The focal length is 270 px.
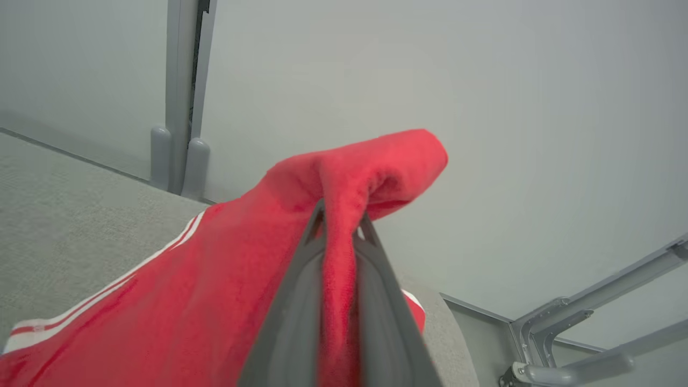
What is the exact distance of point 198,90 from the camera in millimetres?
450

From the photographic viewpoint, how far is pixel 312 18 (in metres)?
0.371

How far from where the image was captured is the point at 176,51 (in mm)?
410

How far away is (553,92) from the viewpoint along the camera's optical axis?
40.7 centimetres

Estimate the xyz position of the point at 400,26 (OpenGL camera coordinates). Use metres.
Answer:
(0.082, 0.229, -0.370)

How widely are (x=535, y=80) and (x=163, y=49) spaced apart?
582mm

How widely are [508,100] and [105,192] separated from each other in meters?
0.540

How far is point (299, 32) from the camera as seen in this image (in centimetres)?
38.4

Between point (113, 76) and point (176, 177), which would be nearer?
point (113, 76)

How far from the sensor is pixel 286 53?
1.322ft

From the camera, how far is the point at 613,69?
36.8 cm

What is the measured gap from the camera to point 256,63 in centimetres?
41.5

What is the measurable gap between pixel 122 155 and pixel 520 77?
2.461ft

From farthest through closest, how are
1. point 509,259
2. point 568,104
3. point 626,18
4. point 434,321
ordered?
point 509,259
point 568,104
point 626,18
point 434,321

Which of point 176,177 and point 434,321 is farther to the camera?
point 176,177

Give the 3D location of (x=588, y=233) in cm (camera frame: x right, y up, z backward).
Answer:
(55.8, -10.3, -57.9)

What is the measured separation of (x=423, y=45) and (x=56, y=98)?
653 millimetres

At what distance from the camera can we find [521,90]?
411mm

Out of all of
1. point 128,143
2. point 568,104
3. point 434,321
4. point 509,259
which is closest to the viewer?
point 434,321

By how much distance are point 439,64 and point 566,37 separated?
17.5 centimetres

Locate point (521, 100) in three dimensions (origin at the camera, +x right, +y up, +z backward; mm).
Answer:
(289, 142, -420)

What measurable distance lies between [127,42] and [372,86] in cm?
39.2

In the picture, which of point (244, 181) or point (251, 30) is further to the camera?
point (244, 181)
